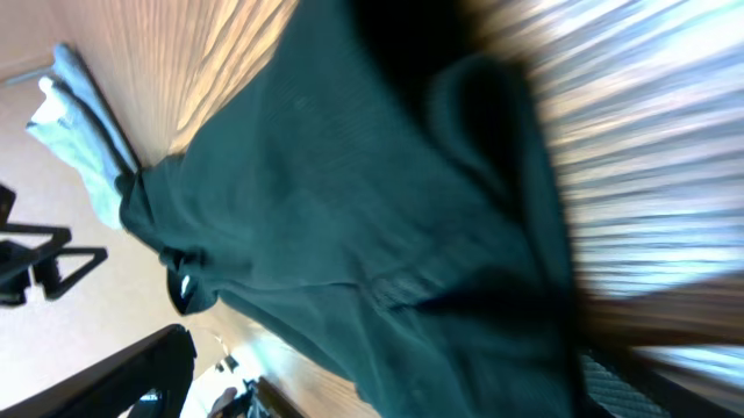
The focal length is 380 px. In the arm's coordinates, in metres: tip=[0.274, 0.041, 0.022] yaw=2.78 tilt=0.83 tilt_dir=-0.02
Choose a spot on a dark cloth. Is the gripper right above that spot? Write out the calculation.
Dark cloth: pixel (350, 210)
Going straight down, the gripper lands at: (414, 305)
Gap right in the picture ≈ -0.025 m
Gap up in the picture ≈ 0.019 m
Picture right, in the arm's axes = (cos(yaw), sin(yaw)) = (cos(2.78), sin(2.78)) = (-0.935, 0.354)
Picture up, in the arm's axes = (-sin(yaw), cos(yaw)) = (-0.354, -0.935)
Move = gap right × picture right + gap up × picture up = -0.025 × (-0.935, 0.354) + 0.019 × (-0.354, -0.935) = (0.017, -0.027) m
Target = tip + move = (0.274, 0.041) + (0.017, -0.027) = (0.291, 0.014) m
Length of the move = √(0.017² + (-0.027)²) = 0.032 m
Lined up (within 0.02 m)? 0.032 ≥ 0.02, so no
